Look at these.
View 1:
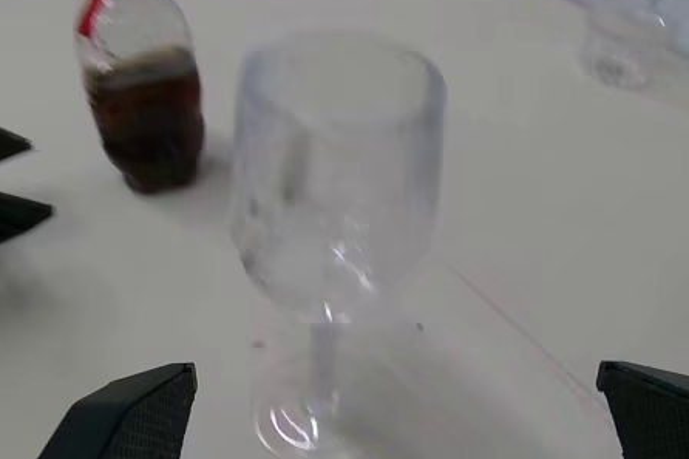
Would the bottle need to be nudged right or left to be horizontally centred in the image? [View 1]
right
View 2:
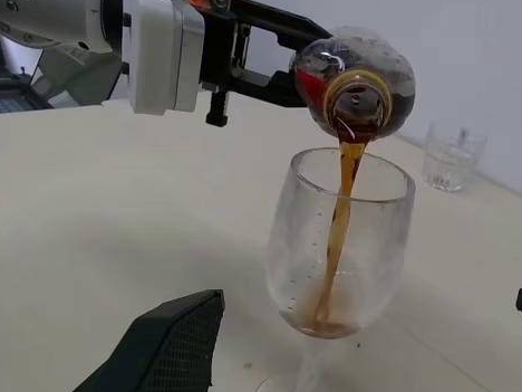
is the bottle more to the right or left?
right
